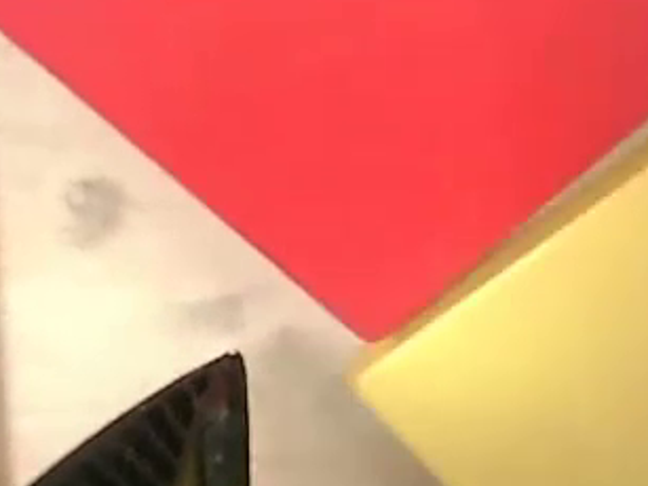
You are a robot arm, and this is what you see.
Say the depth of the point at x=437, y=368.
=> Around 12.9 cm
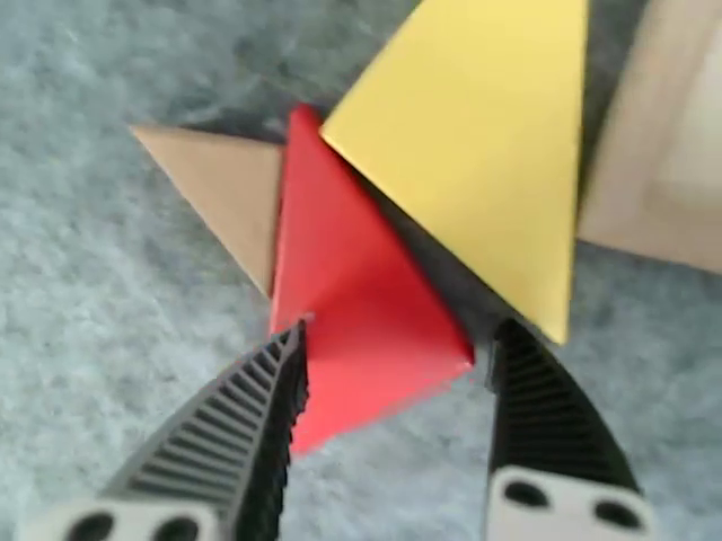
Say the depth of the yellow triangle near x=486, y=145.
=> Around 9.8 cm
